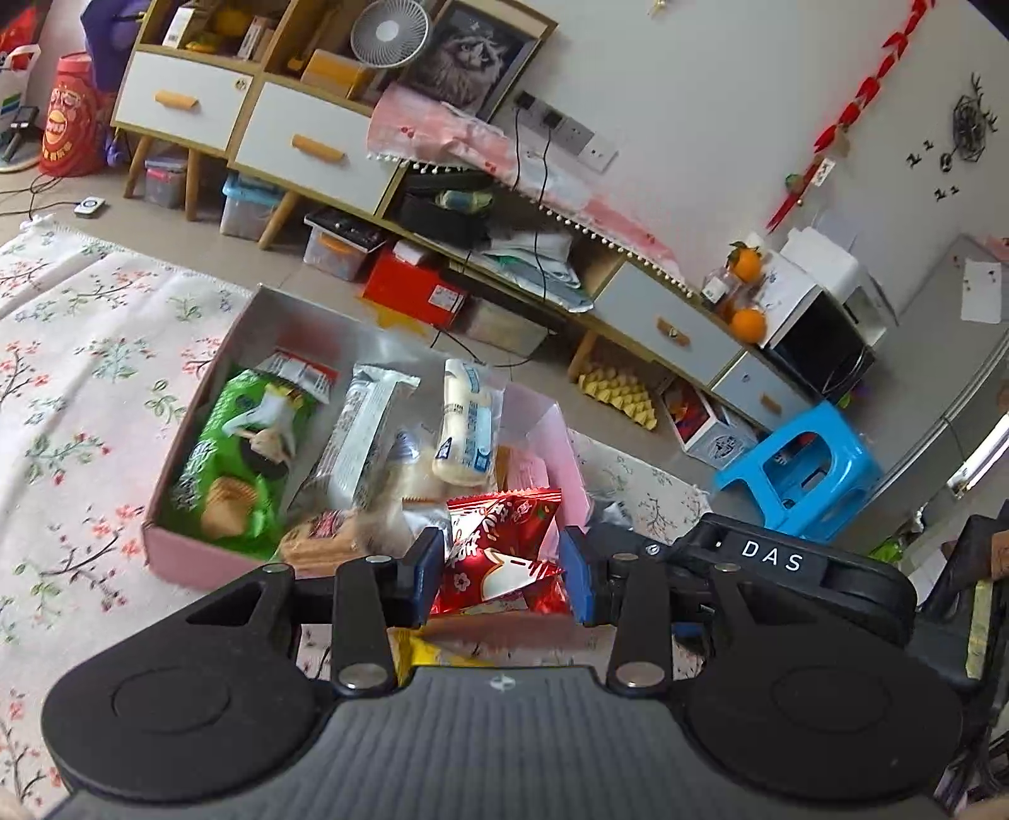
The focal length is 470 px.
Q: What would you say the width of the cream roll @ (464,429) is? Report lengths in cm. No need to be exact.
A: About 4 cm
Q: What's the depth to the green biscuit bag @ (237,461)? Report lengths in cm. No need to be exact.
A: About 19 cm
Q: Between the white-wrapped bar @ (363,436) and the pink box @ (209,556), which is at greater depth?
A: The white-wrapped bar
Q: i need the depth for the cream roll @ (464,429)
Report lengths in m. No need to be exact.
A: About 0.30 m
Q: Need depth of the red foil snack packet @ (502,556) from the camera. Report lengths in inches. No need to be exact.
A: About 6 in
